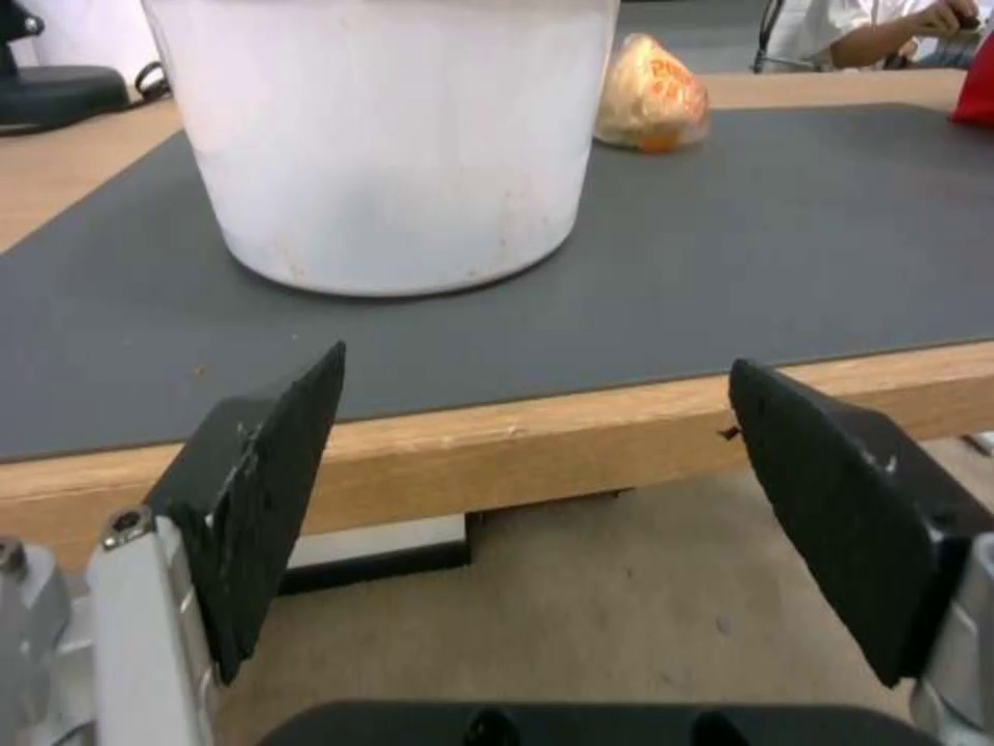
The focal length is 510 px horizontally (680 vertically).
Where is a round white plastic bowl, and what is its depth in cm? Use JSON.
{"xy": [391, 146], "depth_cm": 18.2}
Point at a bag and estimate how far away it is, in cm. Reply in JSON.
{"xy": [653, 102], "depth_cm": 38.6}
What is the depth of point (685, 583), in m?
1.112
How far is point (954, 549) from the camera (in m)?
0.072
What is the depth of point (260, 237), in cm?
21.5
